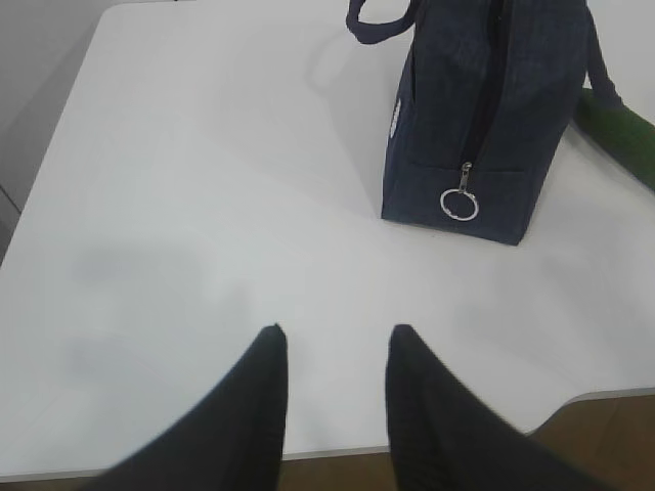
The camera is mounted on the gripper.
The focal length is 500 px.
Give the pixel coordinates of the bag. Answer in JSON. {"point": [491, 102]}
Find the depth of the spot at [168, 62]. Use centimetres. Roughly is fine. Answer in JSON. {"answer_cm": 45}
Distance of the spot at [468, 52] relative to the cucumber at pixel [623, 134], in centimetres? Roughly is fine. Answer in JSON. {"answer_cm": 17}
